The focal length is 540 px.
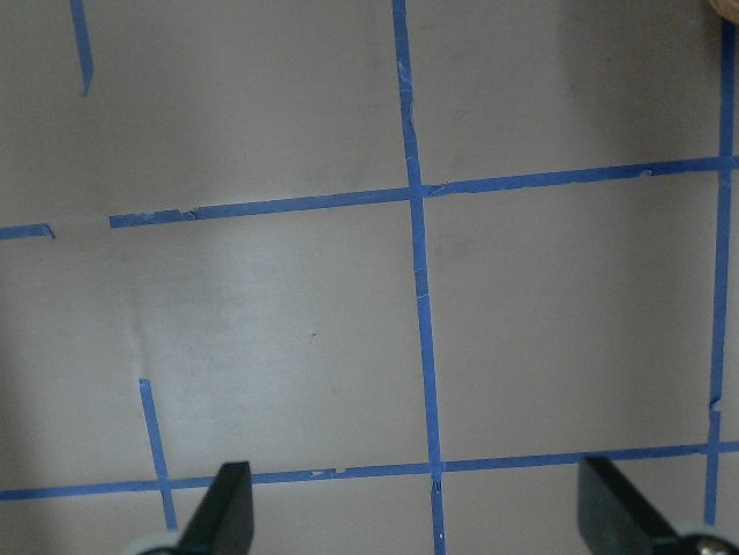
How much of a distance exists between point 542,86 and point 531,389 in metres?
0.242

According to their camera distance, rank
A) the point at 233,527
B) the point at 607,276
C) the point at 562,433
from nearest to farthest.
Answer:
the point at 233,527
the point at 607,276
the point at 562,433

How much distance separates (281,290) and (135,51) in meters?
0.213

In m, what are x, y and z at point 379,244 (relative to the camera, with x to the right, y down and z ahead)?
(0.006, -0.026, 0.431)

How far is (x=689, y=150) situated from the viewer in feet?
1.331

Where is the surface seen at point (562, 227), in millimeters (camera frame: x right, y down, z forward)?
(150, -40, 422)

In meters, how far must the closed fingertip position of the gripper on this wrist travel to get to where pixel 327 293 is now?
0.289

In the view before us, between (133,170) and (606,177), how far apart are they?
1.214ft

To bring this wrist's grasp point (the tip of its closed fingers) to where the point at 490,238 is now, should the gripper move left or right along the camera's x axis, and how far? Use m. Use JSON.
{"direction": "right", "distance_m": 0.082}

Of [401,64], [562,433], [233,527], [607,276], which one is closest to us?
[233,527]

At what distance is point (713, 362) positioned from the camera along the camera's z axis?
44.1cm

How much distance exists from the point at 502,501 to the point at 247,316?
0.277 meters

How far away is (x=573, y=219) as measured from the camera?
0.420m

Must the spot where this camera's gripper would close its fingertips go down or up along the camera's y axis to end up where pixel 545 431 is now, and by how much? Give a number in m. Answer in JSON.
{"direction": "down", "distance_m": 0.074}

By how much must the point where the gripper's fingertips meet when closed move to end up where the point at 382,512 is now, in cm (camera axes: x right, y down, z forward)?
(-0.2, 15.4, 32.3)

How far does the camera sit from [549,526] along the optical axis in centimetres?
48.0

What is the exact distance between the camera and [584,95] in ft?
1.313

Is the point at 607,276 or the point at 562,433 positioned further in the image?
the point at 562,433

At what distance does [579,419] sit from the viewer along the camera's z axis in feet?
1.498

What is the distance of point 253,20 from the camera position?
39.8cm

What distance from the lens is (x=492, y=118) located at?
0.406m

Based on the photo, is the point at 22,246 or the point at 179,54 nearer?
the point at 179,54

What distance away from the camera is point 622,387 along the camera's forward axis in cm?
44.9

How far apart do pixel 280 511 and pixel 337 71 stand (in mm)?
381

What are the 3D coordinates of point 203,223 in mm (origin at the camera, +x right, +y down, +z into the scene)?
(-135, -43, 433)

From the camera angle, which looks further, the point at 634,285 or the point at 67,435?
the point at 67,435

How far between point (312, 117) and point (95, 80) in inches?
6.70
